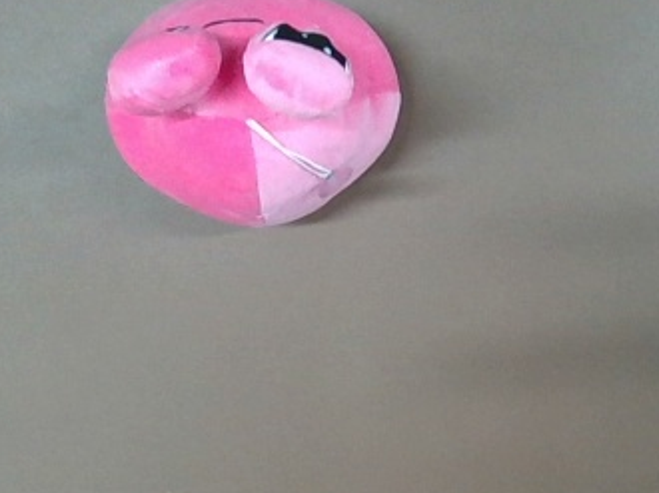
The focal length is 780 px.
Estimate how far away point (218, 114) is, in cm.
41.4
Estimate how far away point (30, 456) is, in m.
0.650
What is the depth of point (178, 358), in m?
0.627
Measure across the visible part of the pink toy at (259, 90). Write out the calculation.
Physical size ≈ 15.4 cm
Edge pixels: (160, 190), (342, 8)
Size in pixels = sqrt((342 - 160)^2 + (190 - 8)^2) = 257 px
